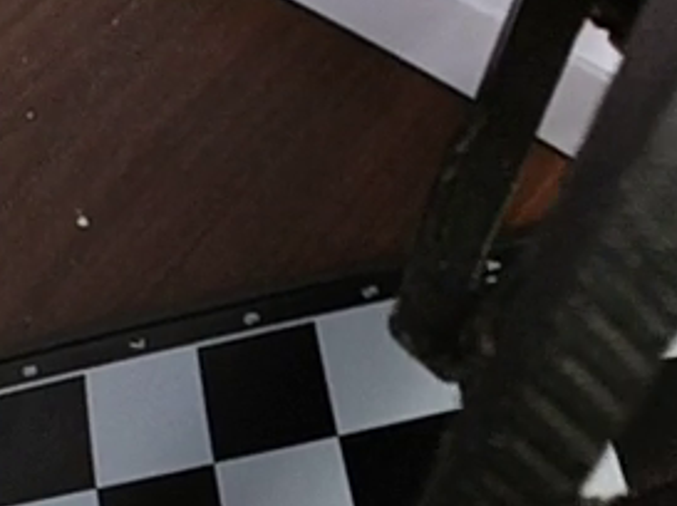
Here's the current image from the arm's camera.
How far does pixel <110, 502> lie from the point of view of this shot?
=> 19.8 cm
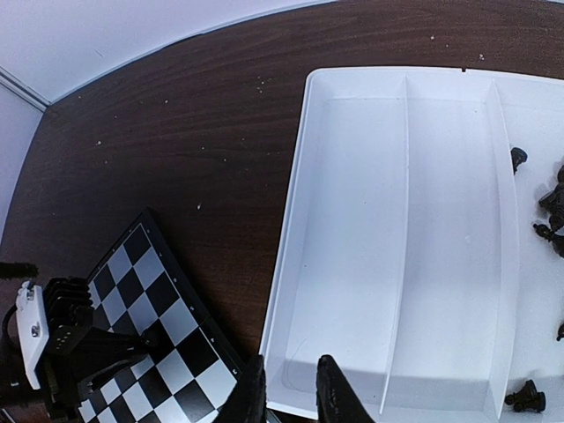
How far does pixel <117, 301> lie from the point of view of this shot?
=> 26.4 cm
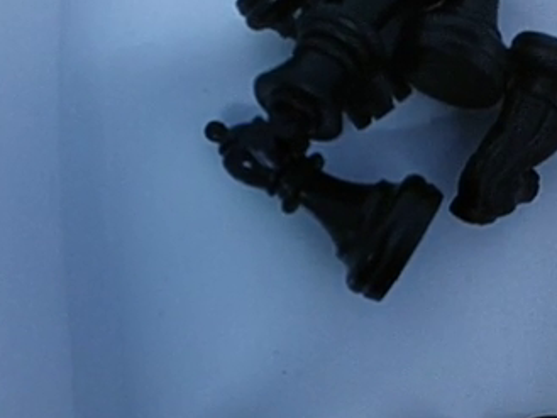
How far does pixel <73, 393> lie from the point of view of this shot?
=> 9.1 cm
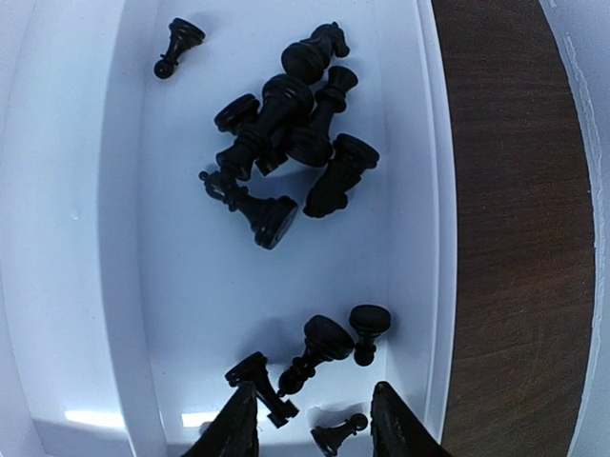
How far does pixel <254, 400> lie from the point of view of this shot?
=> 9.1 cm
